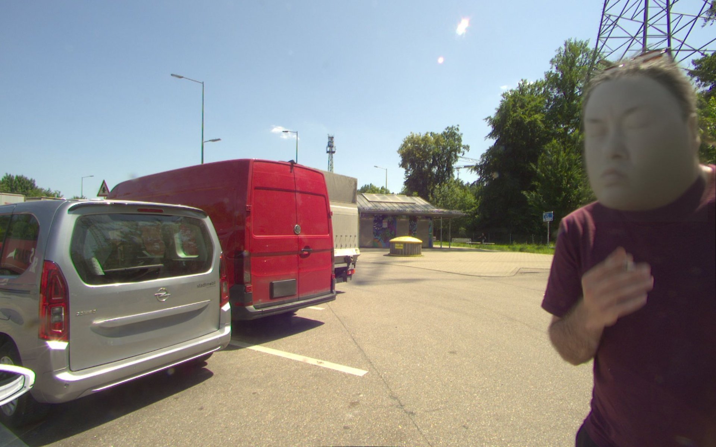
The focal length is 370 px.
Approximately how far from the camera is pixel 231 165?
5183 mm

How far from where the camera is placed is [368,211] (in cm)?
2726

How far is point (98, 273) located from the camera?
3042mm

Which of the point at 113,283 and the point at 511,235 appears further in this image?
the point at 511,235

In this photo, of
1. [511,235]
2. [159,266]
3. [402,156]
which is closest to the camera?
[159,266]

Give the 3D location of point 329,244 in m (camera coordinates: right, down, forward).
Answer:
(-0.48, 0.24, 6.17)

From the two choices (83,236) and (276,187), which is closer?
(83,236)

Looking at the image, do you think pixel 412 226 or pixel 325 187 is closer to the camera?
pixel 325 187

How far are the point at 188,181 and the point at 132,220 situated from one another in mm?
2766

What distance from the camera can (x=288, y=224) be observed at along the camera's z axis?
5.40 meters

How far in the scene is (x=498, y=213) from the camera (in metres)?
51.0

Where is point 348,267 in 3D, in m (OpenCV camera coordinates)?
(-0.26, 0.89, 9.11)

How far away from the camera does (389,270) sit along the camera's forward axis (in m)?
14.7

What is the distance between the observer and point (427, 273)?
13.8 metres

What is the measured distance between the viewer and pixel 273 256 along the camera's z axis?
5163mm

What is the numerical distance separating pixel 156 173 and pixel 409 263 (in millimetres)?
12903

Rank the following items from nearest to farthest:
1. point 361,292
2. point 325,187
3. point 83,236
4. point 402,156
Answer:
1. point 83,236
2. point 325,187
3. point 361,292
4. point 402,156

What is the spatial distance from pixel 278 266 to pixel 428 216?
86.2 feet

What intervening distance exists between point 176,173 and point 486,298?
6.88 m

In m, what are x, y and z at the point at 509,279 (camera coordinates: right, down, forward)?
(4.93, 1.56, 11.98)

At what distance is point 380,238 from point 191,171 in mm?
24204

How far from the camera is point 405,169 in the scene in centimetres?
6828

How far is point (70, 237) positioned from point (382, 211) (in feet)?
82.4
